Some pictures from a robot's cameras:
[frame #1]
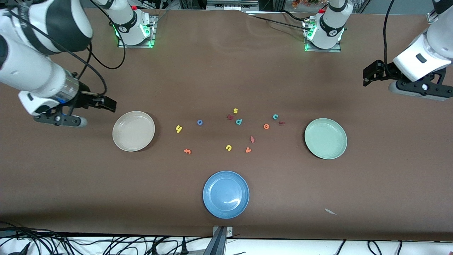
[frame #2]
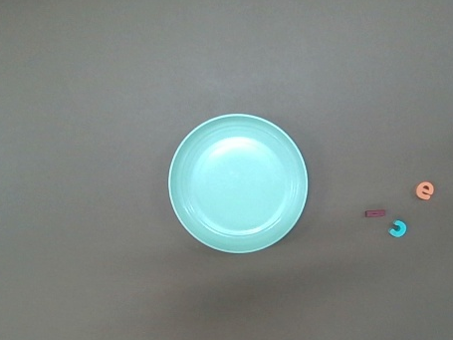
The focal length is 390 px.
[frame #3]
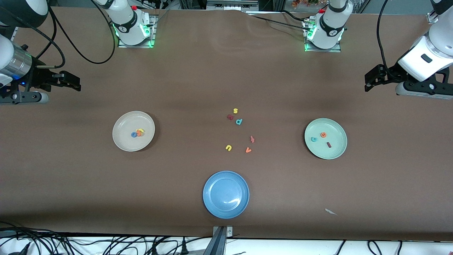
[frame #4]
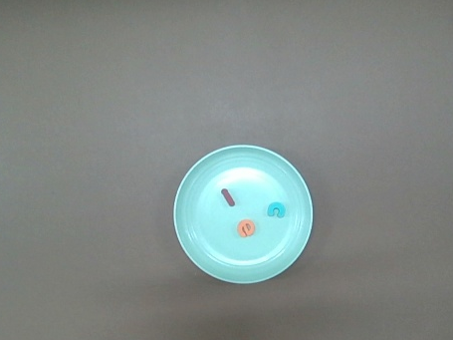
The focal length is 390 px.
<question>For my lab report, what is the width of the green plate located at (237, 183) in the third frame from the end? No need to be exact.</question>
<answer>Roughly 20 cm.</answer>
